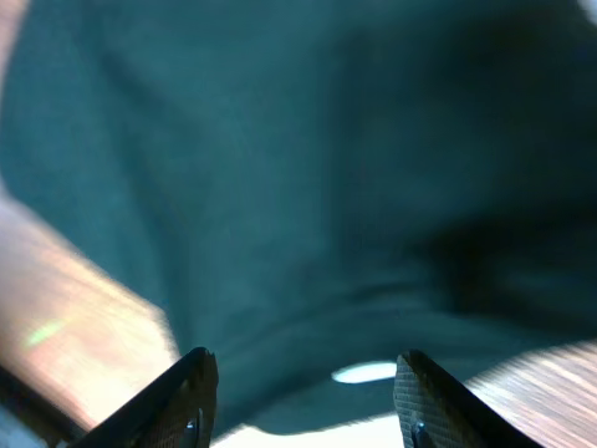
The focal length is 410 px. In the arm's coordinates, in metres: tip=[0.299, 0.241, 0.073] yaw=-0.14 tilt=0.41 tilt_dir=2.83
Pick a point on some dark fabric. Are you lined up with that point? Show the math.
Dark fabric: pixel (373, 178)
Spot straight below the gripper: (384, 242)
Offset right in the picture: about -0.007 m
Offset up in the picture: about 0.026 m
Picture right, in the arm's axes = (cos(yaw), sin(yaw)) = (cos(-0.14), sin(-0.14)) = (0.990, -0.140)
Picture up, in the arm's axes = (-sin(yaw), cos(yaw)) = (0.140, 0.990)
Move = offset right * picture right + offset up * picture up = -0.007 * (0.990, -0.140) + 0.026 * (0.140, 0.990) = (-0.003, 0.027) m
Target = tip + move = (0.299, 0.241) + (-0.003, 0.027) = (0.296, 0.268) m
Length of the move = sqrt((-0.003)^2 + 0.027^2) = 0.027 m
Lined up (within 0.02 m)? 0.027 >= 0.02, so no
